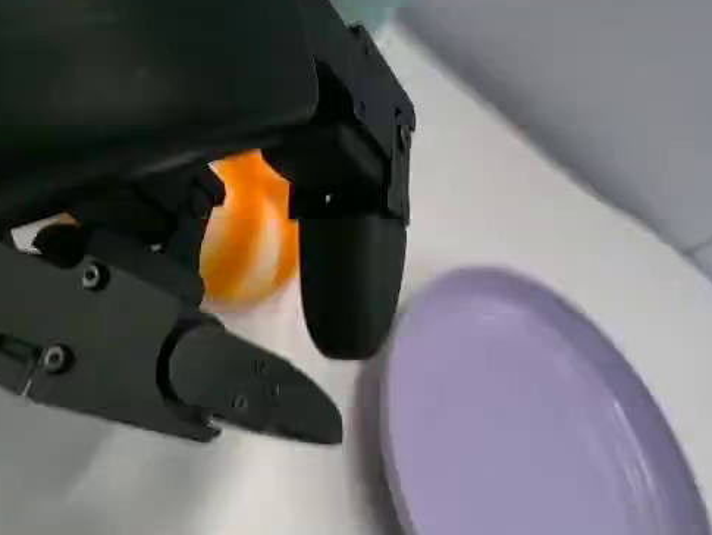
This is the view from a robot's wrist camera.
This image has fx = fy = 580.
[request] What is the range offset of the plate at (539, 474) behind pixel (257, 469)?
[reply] About 0.077 m
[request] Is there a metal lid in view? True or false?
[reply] False
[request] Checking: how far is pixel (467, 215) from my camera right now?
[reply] About 0.359 m
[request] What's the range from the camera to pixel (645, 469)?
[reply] About 0.320 m
